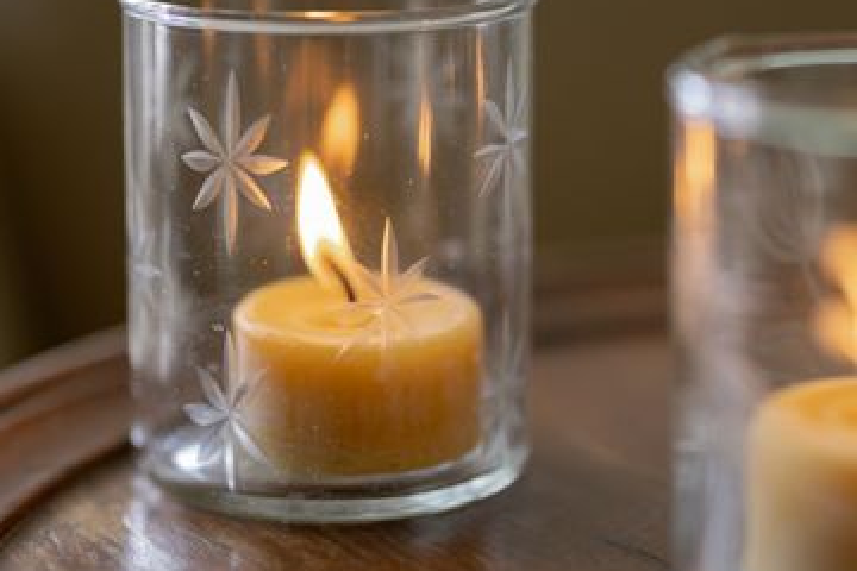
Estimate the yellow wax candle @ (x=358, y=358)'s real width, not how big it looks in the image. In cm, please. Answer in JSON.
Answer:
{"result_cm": 3.6}
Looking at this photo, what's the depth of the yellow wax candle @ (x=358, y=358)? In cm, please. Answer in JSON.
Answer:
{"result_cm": 47.5}
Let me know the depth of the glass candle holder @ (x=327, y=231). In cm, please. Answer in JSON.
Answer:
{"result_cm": 48.0}
